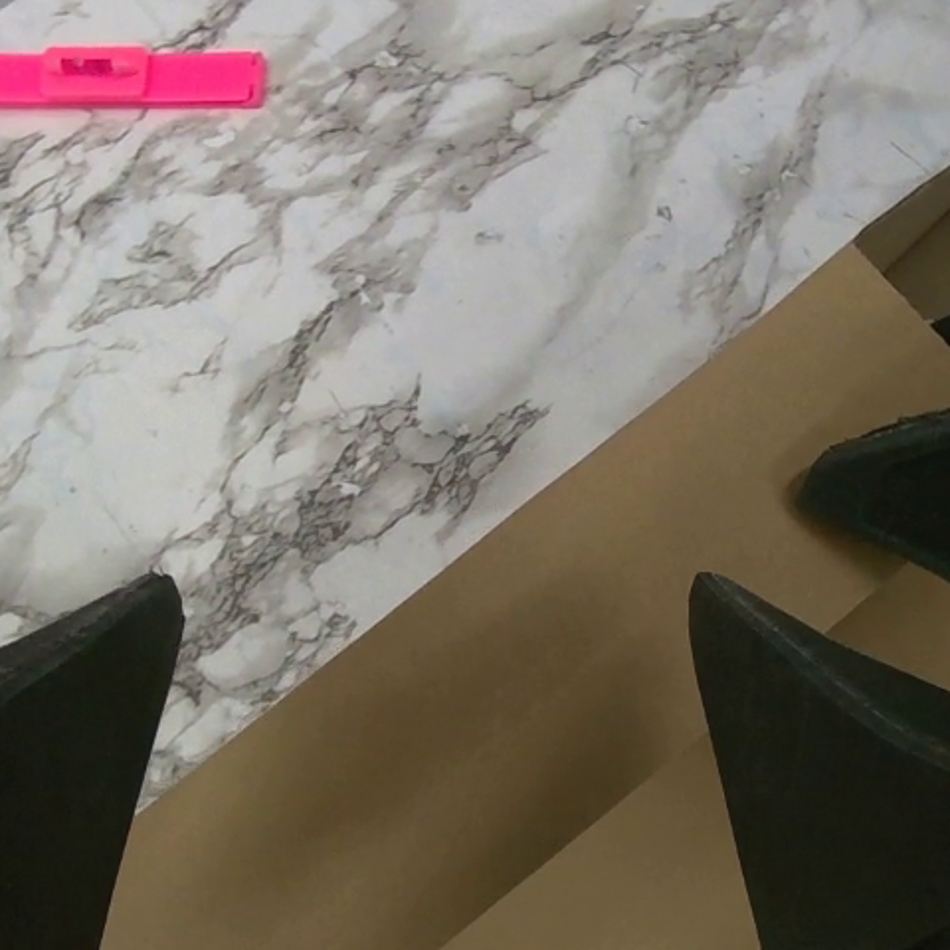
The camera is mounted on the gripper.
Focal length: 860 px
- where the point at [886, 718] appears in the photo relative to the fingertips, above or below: below
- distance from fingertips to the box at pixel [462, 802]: 5 centimeters
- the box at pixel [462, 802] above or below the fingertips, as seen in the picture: below
